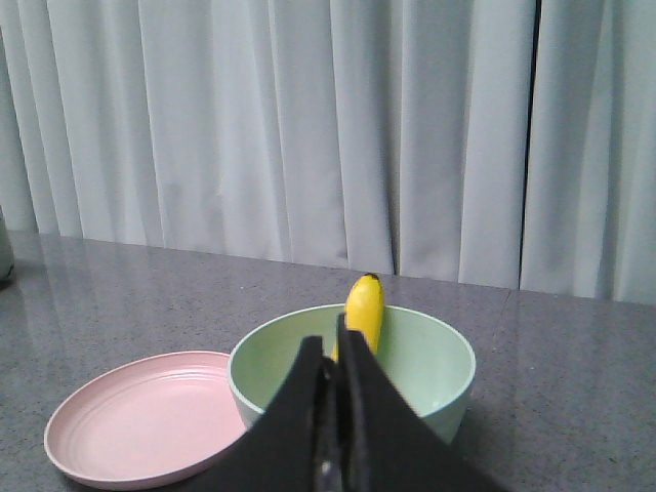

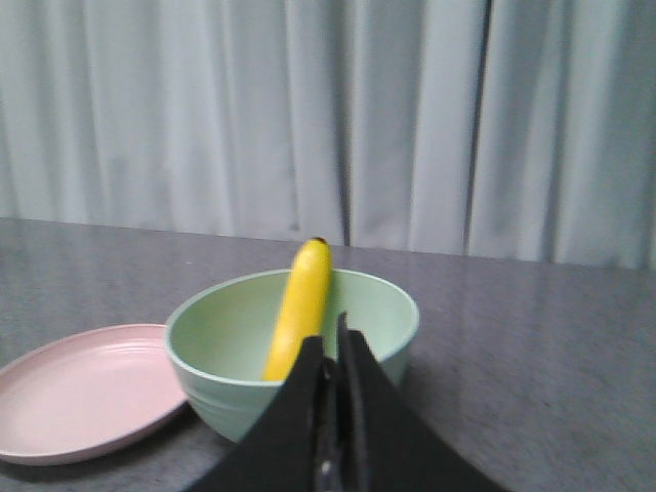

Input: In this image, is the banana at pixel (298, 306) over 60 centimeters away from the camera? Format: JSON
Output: {"value": false}
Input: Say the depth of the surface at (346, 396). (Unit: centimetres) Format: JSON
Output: {"value_cm": 9.0}
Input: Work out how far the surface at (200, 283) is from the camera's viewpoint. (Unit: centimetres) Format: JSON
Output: {"value_cm": 72.9}
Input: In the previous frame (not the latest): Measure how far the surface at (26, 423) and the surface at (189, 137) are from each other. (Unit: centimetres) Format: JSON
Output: {"value_cm": 60.1}
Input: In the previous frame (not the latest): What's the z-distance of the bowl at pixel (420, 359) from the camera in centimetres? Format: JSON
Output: {"value_cm": 47.5}
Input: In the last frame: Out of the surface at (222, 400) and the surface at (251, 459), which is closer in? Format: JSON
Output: {"value": "surface at (251, 459)"}
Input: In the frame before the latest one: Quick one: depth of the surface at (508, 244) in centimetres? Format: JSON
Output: {"value_cm": 76.5}
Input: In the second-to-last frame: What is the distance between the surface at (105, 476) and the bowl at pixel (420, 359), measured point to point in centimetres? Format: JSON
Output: {"value_cm": 29.0}
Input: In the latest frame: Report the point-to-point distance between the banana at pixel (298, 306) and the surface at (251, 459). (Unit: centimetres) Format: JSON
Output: {"value_cm": 37.7}
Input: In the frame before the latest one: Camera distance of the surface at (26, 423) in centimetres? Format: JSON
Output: {"value_cm": 51.1}
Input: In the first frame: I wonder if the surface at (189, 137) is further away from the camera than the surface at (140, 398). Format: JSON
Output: {"value": true}
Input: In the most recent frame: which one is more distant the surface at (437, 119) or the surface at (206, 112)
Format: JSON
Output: {"value": "surface at (206, 112)"}
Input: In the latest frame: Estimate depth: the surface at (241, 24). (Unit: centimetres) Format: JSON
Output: {"value_cm": 79.4}
